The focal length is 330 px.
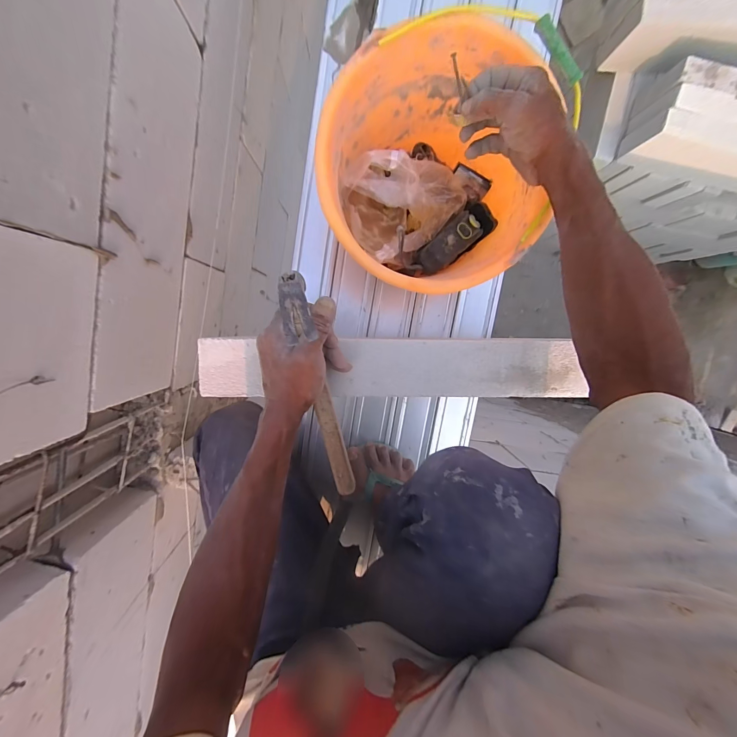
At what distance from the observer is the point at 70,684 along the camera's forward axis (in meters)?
0.50

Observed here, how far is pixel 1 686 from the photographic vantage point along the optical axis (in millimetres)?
383

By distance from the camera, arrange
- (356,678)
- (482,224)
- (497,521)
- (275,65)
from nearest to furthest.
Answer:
(497,521) < (356,678) < (482,224) < (275,65)

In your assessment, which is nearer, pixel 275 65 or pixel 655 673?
pixel 655 673

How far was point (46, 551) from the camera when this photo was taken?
0.46 m

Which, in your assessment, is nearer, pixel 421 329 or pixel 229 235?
pixel 421 329

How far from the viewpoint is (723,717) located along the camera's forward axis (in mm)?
129

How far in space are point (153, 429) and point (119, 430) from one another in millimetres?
62

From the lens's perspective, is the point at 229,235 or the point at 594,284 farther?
the point at 229,235

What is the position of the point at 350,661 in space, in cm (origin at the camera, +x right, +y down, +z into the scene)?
(-1.7, 27.3, 30.5)

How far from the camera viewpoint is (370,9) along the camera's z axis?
537 millimetres

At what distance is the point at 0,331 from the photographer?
1.035 ft

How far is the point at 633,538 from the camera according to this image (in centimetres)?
19.4

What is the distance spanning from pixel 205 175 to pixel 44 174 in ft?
1.08

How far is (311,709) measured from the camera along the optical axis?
243mm

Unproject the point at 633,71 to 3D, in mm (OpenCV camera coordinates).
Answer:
(884, -990, 1085)

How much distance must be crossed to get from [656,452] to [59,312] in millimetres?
585

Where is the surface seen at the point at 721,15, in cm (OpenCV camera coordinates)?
(104.1, -104.2, 96.1)

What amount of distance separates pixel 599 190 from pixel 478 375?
8.96 inches

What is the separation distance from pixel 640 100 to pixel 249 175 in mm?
1299

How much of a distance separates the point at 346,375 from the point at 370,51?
1.189 ft

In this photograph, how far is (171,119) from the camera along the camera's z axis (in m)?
0.51

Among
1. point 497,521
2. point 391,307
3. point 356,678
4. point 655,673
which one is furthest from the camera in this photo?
point 391,307
